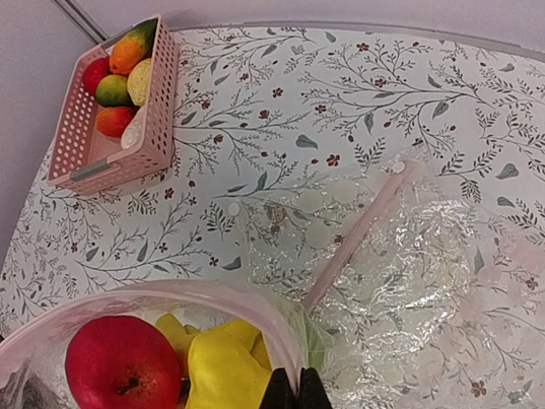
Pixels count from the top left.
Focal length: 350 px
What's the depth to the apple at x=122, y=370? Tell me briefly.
Approximately 16.6 cm.

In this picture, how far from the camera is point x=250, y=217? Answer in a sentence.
I'd say 42.8 cm.

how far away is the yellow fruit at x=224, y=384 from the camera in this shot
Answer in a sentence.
I'd say 16.2 cm.

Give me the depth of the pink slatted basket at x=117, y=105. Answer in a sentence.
The camera is 53.9 cm from the pink slatted basket at x=117, y=105.

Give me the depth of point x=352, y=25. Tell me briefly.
Roughly 48.8 cm from the viewpoint.

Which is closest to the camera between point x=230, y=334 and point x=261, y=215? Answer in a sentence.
Point x=230, y=334 is nearer the lens.

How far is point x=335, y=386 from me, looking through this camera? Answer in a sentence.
The depth is 32.9 cm.

